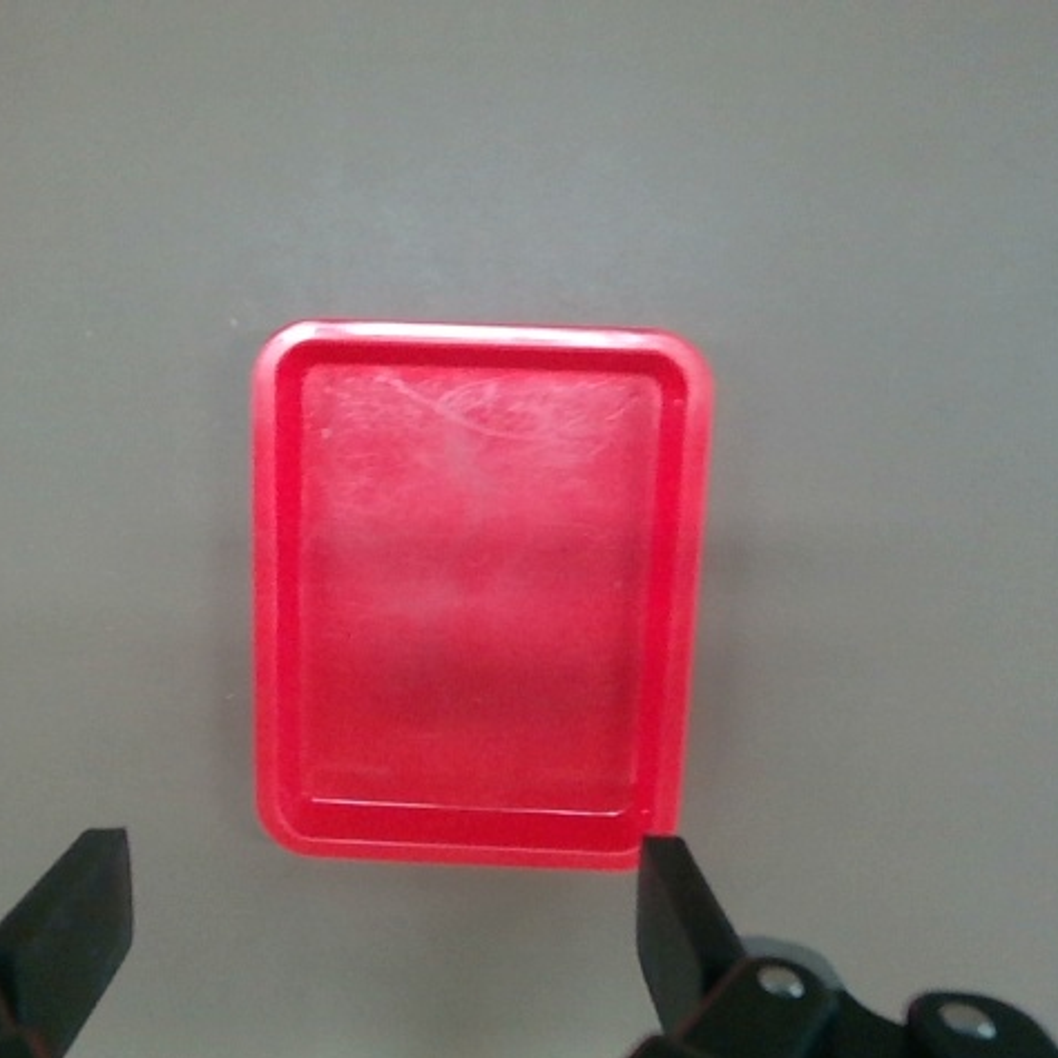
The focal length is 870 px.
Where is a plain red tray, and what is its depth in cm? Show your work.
Position in the image: (481, 492)
Edge pixels: (471, 862), (484, 326)
Span in pixels = sqrt((484 - 471)**2 + (862 - 326)**2) = 536 px
True span ~ 33.0 cm
Distance = focal length * true span / span in pixels = 870 * 33.0 / 536 = 53.6 cm
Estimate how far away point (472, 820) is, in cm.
56.1
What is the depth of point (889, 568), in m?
0.531
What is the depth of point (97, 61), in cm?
50.1
